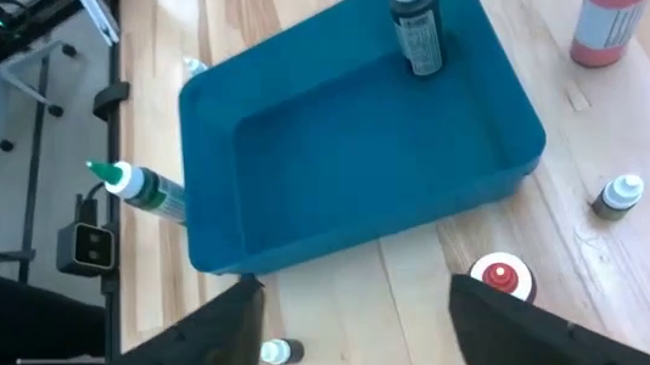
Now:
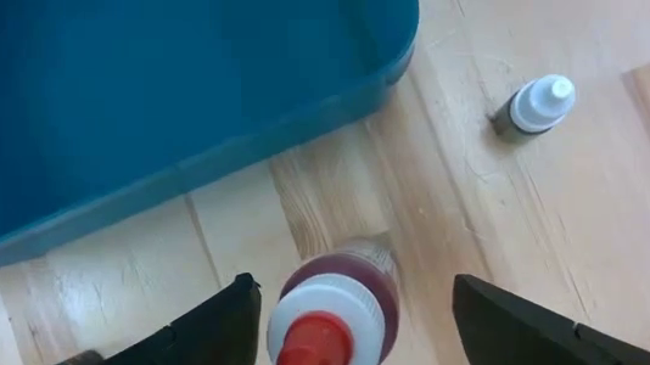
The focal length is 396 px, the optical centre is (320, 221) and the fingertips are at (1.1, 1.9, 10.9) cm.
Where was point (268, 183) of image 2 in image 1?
[434, 236]
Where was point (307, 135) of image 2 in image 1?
[461, 207]
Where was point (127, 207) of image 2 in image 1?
[335, 244]
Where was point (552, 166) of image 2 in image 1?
[637, 234]
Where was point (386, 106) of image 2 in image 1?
[516, 193]
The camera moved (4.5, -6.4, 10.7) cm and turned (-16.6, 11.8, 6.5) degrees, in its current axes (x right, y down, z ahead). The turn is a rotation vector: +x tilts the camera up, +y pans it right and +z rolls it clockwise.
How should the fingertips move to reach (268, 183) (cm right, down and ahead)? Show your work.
Same point in image 1: (434, 236)
Lens distortion: small
Without the rotation = (434, 236) rotated by (16.6, -11.8, -6.5) degrees = (346, 112)
Disparity in x = 346 - 268 = 78 px
Pixels from centre = 346 - 320 = 26 px
Depth = (focal length × move right - pixels from centre × move ahead) / disparity = (396 × 4.5 - 26 × 10.7) / 78 = (1782 - 278.2) / 78 = 1503.8 / 78 = 19.3 cm
Right of the camera = (x - centre x) × depth / focal length = (268 - 320) × 19.3 / 396 = -2.5 cm
Down from the camera = (y - centre y) × depth / focal length = (183 - 221) × 19.3 / 396 = -1.9 cm
Offset = (right, down, depth) - fingertips = (-2.5, -1.9, 19.3) - (1.1, 1.9, 10.9) = (-3.6, -3.8, 8.4) cm
Would the fingertips close on that exact spot? no
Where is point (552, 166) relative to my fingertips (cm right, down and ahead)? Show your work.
Same point in image 1: (637, 234)
Lens distortion: small
Without the rotation = (637, 234) rotated by (16.6, -11.8, -6.5) degrees = (524, 94)
Disparity in y = 94 - 166 = -72 px
Pixels from centre = 94 - 221 = -127 px
Depth = (focal length × move down - pixels from centre × move ahead) / disparity = (396 × (-6.4) - (-127) × 10.7) / (-72) = (-2534.4 - (-1358.9)) / (-72) = -1175.5 / (-72) = 16.3 cm
Right of the camera = (x - centre x) × depth / focal length = (552 - 320) × 16.3 / 396 = 9.5 cm
Down from the camera = (y - centre y) × depth / focal length = (166 - 221) × 16.3 / 396 = -2.3 cm
Offset = (right, down, depth) - fingertips = (9.5, -2.3, 16.3) - (1.1, 1.9, 10.9) = (8.4, -4.2, 5.4) cm
Would the fingertips close on that exact spot? no
